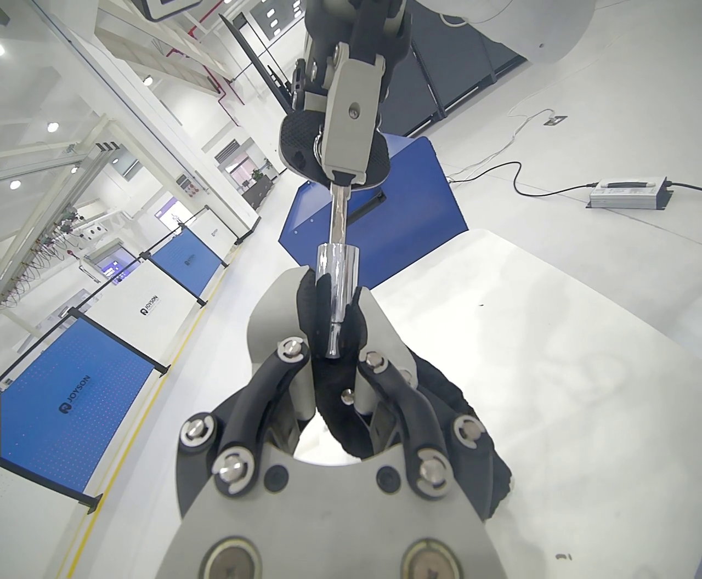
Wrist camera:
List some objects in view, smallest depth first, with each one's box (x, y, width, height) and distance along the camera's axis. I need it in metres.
1. black cloth: [310, 277, 202, 239], 0.109 m
2. blue box: [279, 135, 189, 154], 0.618 m
3. white barrier panel: [88, 261, 107, 100], 3.397 m
4. blue barrier panel: [151, 228, 71, 68], 4.571 m
5. white barrier panel: [187, 211, 49, 48], 5.590 m

